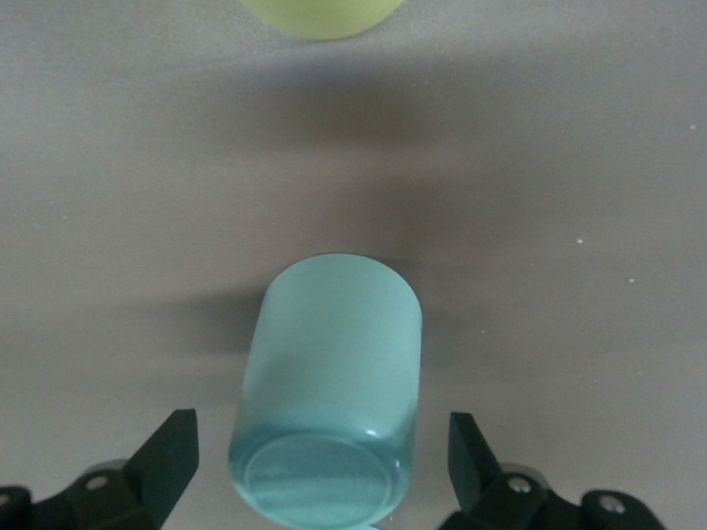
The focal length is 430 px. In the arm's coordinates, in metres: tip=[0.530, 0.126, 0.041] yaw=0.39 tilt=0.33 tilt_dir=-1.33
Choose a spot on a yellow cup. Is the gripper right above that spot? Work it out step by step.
Yellow cup: pixel (310, 19)
Spot straight below the gripper: (328, 422)
Gap right in the image: about -0.004 m
Gap up in the image: about 0.138 m
Image right, in the arm's axes = (cos(yaw), sin(yaw)) = (cos(0.39), sin(0.39)) = (0.925, 0.380)
Image up, in the arm's axes = (-sin(yaw), cos(yaw)) = (-0.380, 0.925)
Move = gap right * image right + gap up * image up = -0.004 * (0.925, 0.380) + 0.138 * (-0.380, 0.925) = (-0.056, 0.126) m
Target = tip + move = (0.530, 0.126) + (-0.056, 0.126) = (0.474, 0.252) m
Distance to move = sqrt((-0.056)^2 + 0.126^2) = 0.138 m
Lined up (within 0.02 m)? 0.138 >= 0.02, so no
